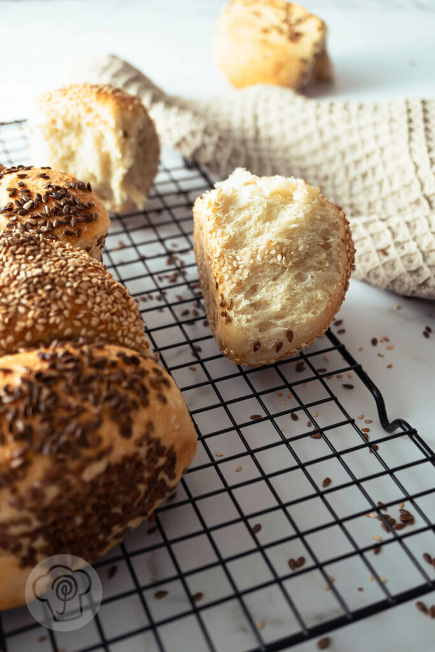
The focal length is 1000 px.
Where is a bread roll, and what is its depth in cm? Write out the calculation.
Location: (269, 264)
Endpoints: (267, 178), (271, 361)
Size in pixels = sqrt((271 - 267)^2 + (361 - 178)^2) = 183 px
Real size: about 7.0 cm
Depth = focal length * real size / size in pixels = 1000 * 7.0 / 183 = 38.3 cm
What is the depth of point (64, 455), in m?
0.301
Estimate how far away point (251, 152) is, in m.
0.503
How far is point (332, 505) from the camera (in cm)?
34.7
